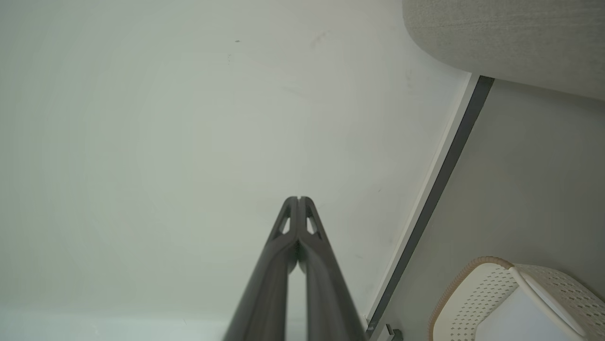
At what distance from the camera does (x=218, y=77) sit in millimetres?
501

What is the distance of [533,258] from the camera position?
16.95 inches

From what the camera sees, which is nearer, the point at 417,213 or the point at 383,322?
the point at 417,213

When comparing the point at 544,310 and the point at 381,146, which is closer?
the point at 544,310

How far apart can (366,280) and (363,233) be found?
25.7 cm

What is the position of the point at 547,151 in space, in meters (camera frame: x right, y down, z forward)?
(0.471, -0.071, 0.418)

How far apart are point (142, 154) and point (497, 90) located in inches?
34.77

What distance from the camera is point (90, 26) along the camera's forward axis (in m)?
0.428

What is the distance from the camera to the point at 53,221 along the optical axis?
657mm

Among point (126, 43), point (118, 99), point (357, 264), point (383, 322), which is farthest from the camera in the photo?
point (383, 322)

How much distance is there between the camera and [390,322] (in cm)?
94.5

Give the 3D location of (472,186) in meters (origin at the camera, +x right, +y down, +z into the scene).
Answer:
(0.446, -0.004, 0.591)

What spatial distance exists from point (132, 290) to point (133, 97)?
0.726 m

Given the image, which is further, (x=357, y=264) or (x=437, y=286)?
(x=357, y=264)

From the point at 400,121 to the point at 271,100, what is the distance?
324 millimetres

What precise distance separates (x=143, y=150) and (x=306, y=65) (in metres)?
0.448

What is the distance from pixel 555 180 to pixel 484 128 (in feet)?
0.691

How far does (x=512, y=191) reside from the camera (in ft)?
1.592

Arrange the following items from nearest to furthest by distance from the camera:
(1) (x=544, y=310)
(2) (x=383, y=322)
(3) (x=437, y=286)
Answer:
(1) (x=544, y=310) < (3) (x=437, y=286) < (2) (x=383, y=322)

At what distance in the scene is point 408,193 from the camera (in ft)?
2.299

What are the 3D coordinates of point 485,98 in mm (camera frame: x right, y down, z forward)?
(459, -224, 557)

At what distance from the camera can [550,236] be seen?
0.404 metres

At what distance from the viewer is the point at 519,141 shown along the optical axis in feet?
1.554
